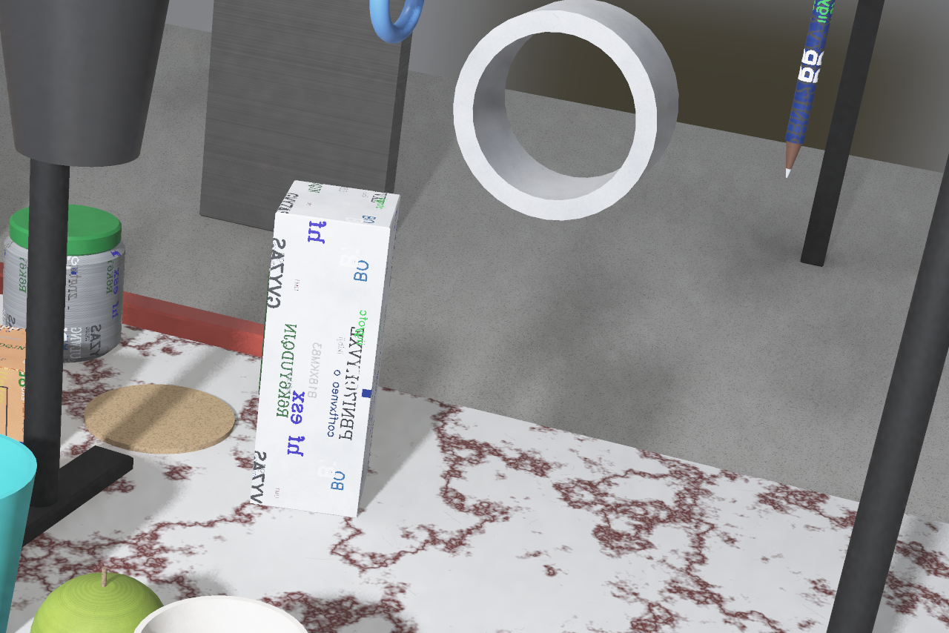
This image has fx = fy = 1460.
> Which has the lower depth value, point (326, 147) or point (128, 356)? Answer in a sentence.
Between point (326, 147) and point (128, 356), the one closer to the camera is point (128, 356).
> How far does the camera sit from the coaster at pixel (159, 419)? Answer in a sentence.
The range from the camera to the coaster at pixel (159, 419) is 102.6 cm.
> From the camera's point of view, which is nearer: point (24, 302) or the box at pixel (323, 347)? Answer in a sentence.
Looking at point (24, 302) and the box at pixel (323, 347), the camera sits closer to the box at pixel (323, 347).
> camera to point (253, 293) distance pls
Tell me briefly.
The camera sees point (253, 293) at a depth of 306.8 cm.
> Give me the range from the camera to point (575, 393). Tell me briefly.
The distance between the lens and point (575, 393) is 279.7 cm.
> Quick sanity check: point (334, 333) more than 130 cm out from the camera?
No.
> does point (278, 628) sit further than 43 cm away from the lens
Yes.
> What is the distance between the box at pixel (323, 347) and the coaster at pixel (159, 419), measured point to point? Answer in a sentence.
From the box at pixel (323, 347) to the coaster at pixel (159, 419) it is 18.9 cm.
